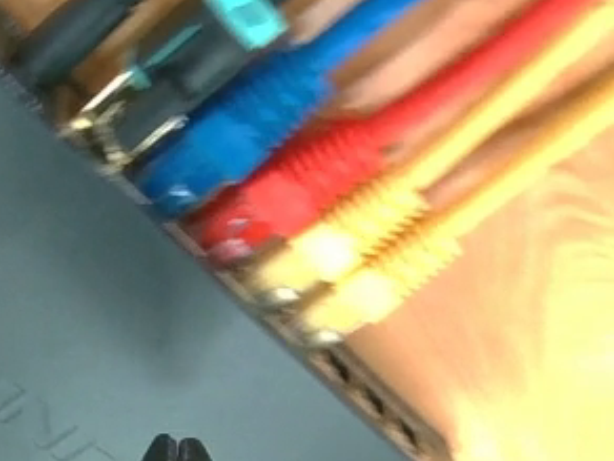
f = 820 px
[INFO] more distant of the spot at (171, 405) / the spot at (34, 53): The spot at (171, 405).
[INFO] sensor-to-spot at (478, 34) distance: 15 cm.
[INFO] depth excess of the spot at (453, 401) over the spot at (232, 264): 6 cm.
